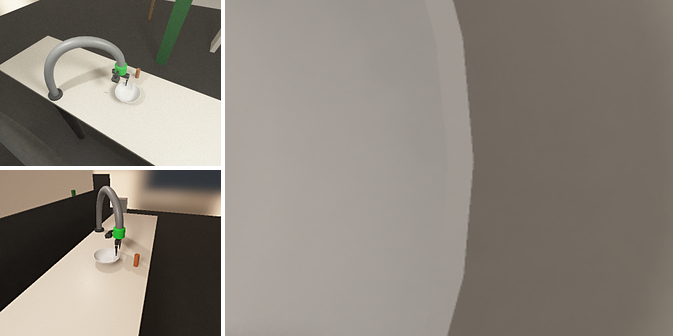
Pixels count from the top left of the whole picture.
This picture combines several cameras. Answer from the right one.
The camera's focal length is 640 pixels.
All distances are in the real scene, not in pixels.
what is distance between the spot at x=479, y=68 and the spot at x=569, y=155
0.9 inches or so.

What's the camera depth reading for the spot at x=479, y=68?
About 4.6 inches from the camera.

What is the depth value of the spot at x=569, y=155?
It's about 4.7 inches away.

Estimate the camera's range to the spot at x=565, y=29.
Roughly 4.6 inches.

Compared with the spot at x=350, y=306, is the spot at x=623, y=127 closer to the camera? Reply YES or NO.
NO

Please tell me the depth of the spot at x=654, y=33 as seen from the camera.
The depth is 4.6 inches.

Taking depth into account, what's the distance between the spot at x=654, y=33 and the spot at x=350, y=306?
roughly 2.8 inches

